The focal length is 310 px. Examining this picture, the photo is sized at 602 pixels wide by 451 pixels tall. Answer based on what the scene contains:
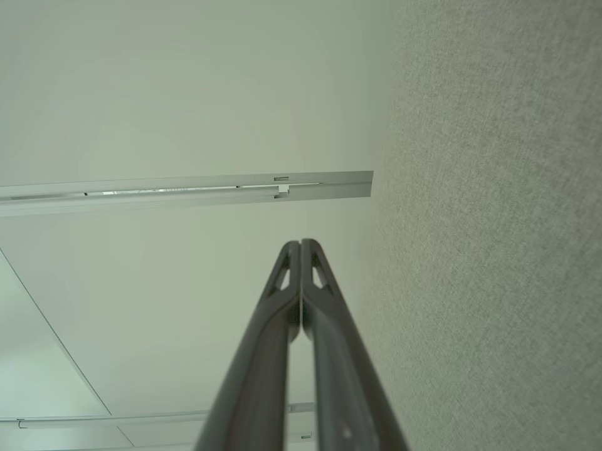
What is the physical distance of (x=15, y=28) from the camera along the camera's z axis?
525 millimetres

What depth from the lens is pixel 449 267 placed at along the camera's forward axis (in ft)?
0.745

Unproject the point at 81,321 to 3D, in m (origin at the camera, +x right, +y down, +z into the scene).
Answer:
(-0.662, 0.292, 0.897)

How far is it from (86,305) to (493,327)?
1017mm

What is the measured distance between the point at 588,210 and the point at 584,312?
4.3cm

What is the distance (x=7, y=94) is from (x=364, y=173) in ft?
2.548

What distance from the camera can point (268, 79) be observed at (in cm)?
61.7

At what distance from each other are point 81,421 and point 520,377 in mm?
1523

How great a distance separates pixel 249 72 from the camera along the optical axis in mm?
608

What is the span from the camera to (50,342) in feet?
2.945

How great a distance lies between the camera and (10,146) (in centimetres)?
63.3

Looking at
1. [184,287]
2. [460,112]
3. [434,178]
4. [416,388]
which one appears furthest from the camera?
[184,287]

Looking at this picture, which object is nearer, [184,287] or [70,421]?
[184,287]

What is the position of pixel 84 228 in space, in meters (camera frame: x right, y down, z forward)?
(-0.537, 0.009, 0.741)

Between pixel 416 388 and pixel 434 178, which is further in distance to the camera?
pixel 416 388

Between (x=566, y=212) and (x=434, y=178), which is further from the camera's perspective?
(x=434, y=178)

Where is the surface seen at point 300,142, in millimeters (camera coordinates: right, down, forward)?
(-3, -186, 695)

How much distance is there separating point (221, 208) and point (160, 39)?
14.75 inches

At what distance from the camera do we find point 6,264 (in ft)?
2.447

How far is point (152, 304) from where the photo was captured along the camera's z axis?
0.891 metres

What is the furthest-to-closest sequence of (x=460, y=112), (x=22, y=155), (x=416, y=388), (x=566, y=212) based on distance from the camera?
(x=22, y=155)
(x=416, y=388)
(x=460, y=112)
(x=566, y=212)

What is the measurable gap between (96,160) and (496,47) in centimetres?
75.6

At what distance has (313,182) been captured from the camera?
750 millimetres
